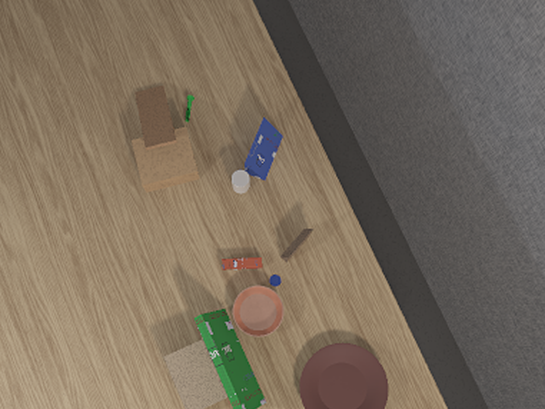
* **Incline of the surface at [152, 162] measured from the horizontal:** 0 degrees
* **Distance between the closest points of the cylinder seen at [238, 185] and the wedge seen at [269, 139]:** 0.8 centimeters
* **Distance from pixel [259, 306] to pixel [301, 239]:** 13.5 centimeters
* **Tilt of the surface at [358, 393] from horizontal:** 1 degree
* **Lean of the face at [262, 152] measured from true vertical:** 35 degrees
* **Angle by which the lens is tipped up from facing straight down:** 15 degrees
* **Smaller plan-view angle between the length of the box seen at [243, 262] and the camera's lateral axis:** 3 degrees
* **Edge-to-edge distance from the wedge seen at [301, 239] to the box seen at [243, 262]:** 3.2 centimeters
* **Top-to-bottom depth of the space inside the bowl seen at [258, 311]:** 2.1 centimeters
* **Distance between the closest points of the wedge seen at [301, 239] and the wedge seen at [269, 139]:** 11.2 centimeters
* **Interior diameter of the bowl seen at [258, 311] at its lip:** 8.2 centimeters
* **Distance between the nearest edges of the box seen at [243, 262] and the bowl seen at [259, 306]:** 3.4 centimeters
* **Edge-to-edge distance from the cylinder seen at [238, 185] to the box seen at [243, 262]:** 12.0 centimeters
